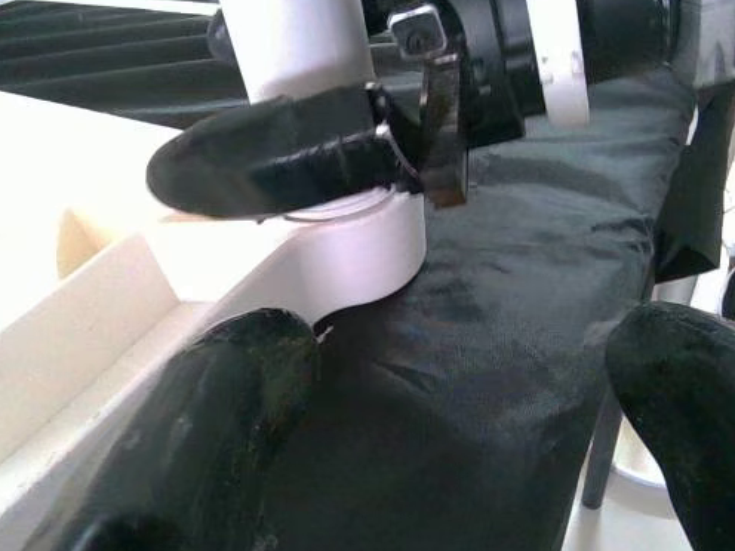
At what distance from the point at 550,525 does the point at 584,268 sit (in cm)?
11.4

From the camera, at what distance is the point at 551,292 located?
0.729 ft

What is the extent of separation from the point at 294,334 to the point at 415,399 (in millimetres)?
97

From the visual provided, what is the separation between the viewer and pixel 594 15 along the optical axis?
0.409 feet

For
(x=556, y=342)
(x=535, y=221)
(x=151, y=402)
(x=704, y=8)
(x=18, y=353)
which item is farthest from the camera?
(x=535, y=221)

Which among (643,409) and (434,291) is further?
(434,291)

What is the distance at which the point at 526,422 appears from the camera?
171 millimetres

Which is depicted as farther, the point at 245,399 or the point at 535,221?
the point at 535,221

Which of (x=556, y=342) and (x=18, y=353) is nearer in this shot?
(x=18, y=353)

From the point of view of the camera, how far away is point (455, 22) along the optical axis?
5.23 inches

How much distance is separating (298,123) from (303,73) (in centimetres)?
3.4

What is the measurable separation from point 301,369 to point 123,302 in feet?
0.334

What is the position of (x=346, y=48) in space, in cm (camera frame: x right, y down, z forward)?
(-0.5, -5.9, 16.0)

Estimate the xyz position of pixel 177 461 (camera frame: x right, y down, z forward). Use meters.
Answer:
(-0.019, 0.019, 0.062)

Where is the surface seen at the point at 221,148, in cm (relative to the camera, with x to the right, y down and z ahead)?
(-3.3, -2.8, 14.0)

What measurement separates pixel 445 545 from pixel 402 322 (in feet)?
0.304

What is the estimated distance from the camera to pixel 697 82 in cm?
12.6

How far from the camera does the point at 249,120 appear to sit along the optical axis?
140 millimetres

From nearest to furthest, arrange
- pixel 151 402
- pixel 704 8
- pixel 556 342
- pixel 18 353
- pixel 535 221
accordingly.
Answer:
pixel 151 402 < pixel 704 8 < pixel 18 353 < pixel 556 342 < pixel 535 221

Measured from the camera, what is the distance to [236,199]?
0.478 ft

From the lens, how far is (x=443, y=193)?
13.4 centimetres

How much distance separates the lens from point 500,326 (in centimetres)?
21.1
